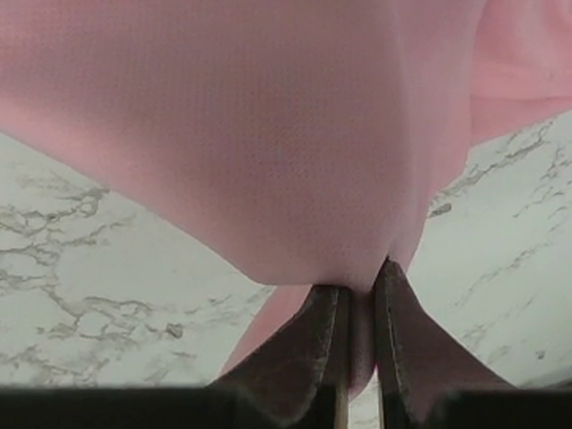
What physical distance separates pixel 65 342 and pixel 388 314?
25.2 centimetres

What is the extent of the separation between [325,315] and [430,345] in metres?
0.021

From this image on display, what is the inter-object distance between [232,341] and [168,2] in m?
0.244

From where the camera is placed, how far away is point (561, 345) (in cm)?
51.2

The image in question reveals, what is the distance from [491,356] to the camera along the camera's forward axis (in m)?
0.479

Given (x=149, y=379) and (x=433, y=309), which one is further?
(x=433, y=309)

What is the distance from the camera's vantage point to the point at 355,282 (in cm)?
13.3

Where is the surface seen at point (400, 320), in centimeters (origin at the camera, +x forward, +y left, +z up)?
(10.2, -1.9, -1.8)

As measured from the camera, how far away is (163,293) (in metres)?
0.322

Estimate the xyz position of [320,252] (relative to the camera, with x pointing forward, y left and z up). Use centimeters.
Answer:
(13.6, -0.8, -0.8)

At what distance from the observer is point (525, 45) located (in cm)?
26.5

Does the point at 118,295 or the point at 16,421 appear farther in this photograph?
the point at 118,295

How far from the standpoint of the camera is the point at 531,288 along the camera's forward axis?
442 millimetres

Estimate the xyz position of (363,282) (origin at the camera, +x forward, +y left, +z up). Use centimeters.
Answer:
(13.3, -1.7, -1.5)

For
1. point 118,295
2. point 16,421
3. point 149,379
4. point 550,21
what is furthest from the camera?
point 149,379

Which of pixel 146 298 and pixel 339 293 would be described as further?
pixel 146 298

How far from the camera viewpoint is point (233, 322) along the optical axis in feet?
1.155

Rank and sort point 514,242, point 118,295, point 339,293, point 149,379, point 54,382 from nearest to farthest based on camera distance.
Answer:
point 339,293 < point 118,295 < point 54,382 < point 149,379 < point 514,242

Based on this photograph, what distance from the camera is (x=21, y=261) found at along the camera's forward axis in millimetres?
284

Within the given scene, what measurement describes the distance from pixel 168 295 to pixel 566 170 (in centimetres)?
25.1

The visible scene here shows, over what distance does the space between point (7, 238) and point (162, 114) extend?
6.24 inches

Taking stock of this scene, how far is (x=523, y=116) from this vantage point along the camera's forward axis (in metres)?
0.295
